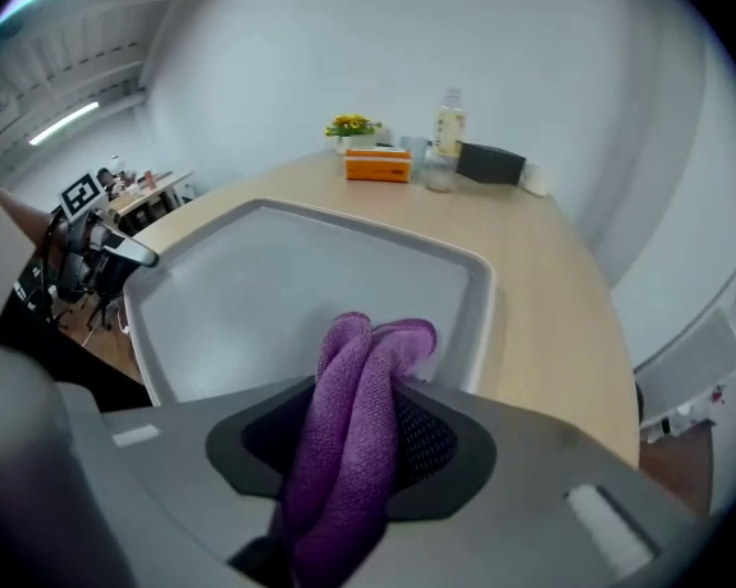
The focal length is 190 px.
1. Camera distance of the spot at pixel 211,194?
441 millimetres from the camera.
2. Tell me how far it is between the spot at pixel 389,178 and the spot at pixel 356,275.
Looks like 353 millimetres.
3. Guess how far the spot at pixel 264,164 is from the lens.
Estimated at 1138 millimetres.
4. Identify the one closer to the camera: the spot at pixel 402,194 or the spot at pixel 192,390.
Pretty sure it's the spot at pixel 192,390.
5. From where this photo was taken, how far away is the spot at pixel 356,275?
About 188 millimetres.
6. Please compute the straight-line distance between the spot at pixel 211,194 and the spot at pixel 192,390.
Best guess: 611 millimetres.
7. Distance of the spot at pixel 455,381 from the lens?
Roughly 121 millimetres from the viewpoint.
8. please estimate depth for the spot at pixel 389,178
It's about 418 millimetres away.
